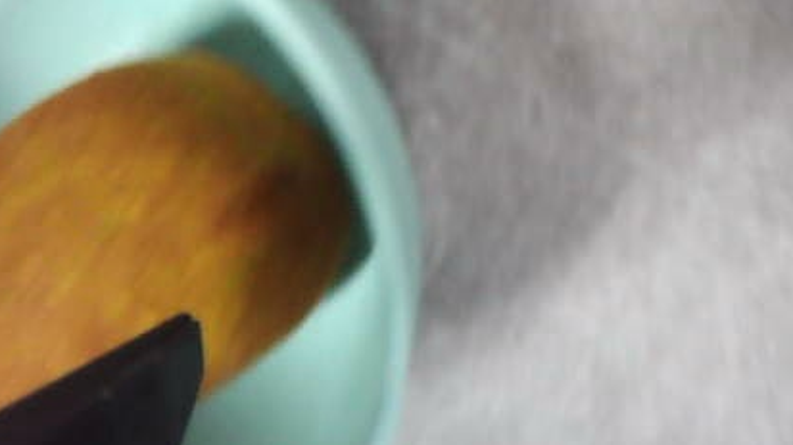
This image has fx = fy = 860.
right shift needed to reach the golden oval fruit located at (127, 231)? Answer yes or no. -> No
